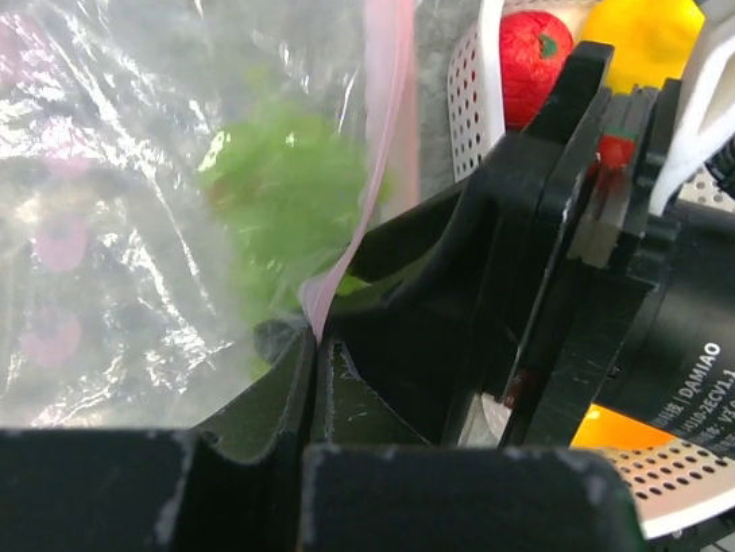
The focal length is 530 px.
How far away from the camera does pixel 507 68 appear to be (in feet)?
0.956

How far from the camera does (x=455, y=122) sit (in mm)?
331

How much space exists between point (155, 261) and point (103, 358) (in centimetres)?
6.2

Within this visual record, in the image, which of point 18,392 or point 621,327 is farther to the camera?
point 18,392

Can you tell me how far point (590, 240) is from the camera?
0.096 m

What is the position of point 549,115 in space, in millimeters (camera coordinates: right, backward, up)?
(50, -148, 45)

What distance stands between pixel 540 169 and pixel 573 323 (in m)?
0.033

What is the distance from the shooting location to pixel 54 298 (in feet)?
0.912

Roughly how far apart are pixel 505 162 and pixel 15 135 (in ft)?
0.905

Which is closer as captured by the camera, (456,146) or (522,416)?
(522,416)

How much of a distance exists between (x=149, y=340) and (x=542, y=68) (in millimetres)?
268

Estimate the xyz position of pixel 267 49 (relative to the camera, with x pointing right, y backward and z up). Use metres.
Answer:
(-0.059, -0.309, 0.134)

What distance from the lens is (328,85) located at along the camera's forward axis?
323mm

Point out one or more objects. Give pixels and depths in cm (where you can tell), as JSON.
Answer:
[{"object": "clear zip-top bag", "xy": [77, 223]}, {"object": "red strawberry", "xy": [533, 60], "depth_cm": 29.1}]

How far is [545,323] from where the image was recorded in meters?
0.114

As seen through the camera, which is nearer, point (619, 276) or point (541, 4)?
point (619, 276)

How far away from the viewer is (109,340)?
28.9 centimetres

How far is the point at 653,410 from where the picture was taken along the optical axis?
12.2 cm
